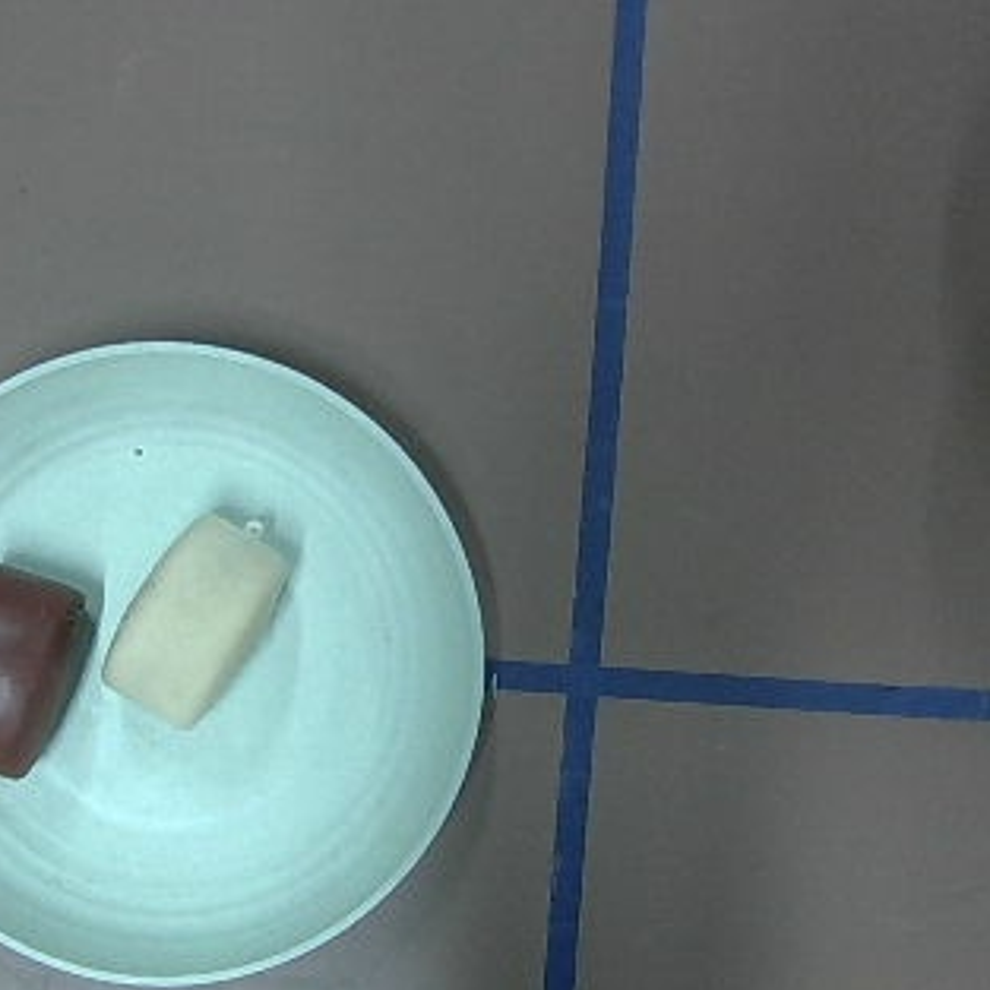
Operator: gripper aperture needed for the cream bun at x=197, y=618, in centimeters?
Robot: About 3.9 cm.
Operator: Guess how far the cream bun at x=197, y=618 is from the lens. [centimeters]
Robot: About 44.7 cm.
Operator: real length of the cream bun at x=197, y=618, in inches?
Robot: About 2.8 in.
